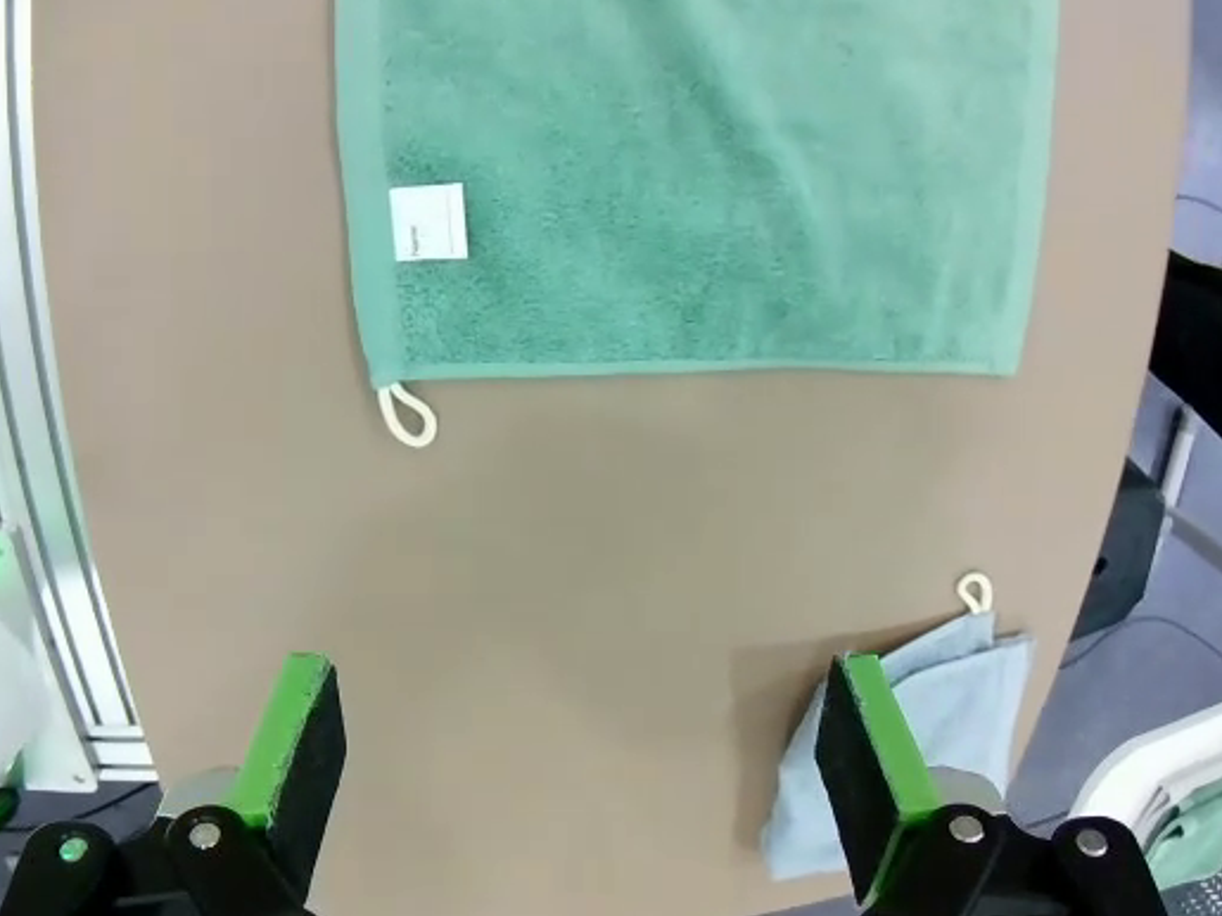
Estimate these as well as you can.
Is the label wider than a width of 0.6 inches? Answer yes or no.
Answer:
Yes.
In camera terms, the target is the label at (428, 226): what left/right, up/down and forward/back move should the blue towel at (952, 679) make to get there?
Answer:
Left 11.9 inches; up 9.2 inches; back 5.5 inches.
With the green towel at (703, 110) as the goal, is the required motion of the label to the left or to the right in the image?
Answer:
Right.
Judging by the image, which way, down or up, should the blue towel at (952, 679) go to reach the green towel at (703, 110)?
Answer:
Up.
